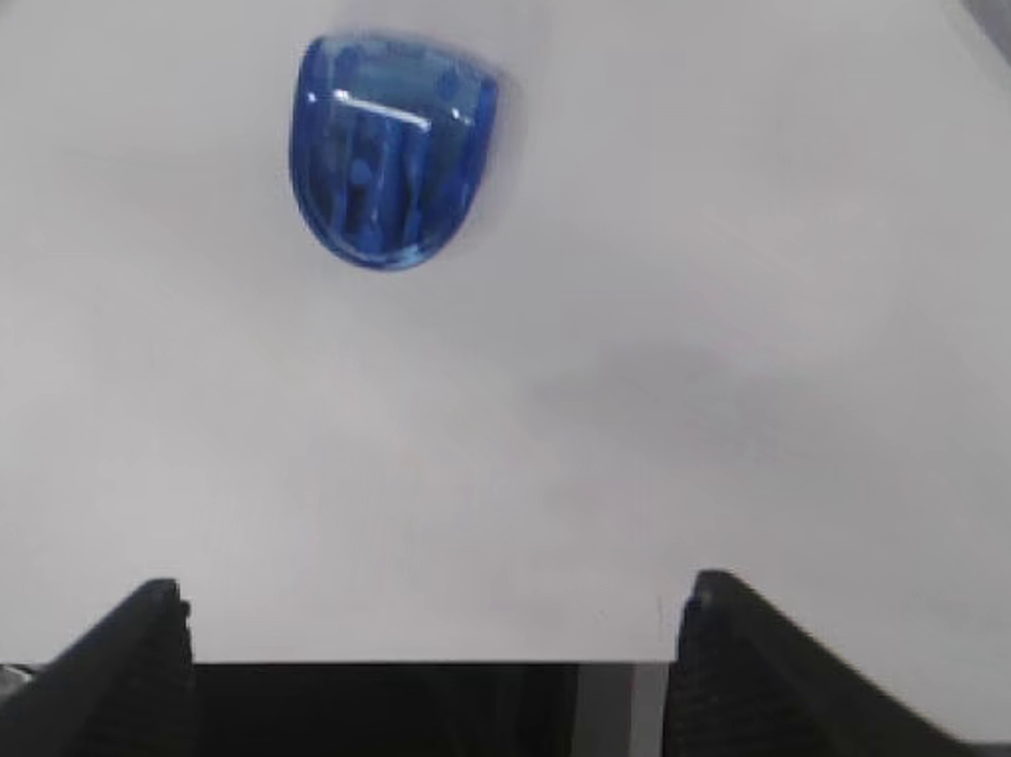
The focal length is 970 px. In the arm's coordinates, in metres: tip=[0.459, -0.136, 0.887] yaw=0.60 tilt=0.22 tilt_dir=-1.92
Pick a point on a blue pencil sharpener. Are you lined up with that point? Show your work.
Blue pencil sharpener: pixel (392, 145)
Spot straight below the gripper: (506, 270)
Error right in the image: about -0.022 m
Error up in the image: about 0.030 m
Image right, in the arm's axes = (cos(yaw), sin(yaw)) = (cos(0.60), sin(0.60)) = (0.825, 0.565)
Image up, in the arm's axes = (-sin(yaw), cos(yaw)) = (-0.565, 0.825)
Move = error right * image right + error up * image up = -0.022 * (0.825, 0.565) + 0.030 * (-0.565, 0.825) = (-0.035, 0.012) m
Target = tip + move = (0.459, -0.136) + (-0.035, 0.012) = (0.424, -0.124) m
Distance to move = sqrt((-0.035)^2 + 0.012^2) = 0.037 m
Lined up (within 0.02 m)? 0.037 >= 0.02, so no
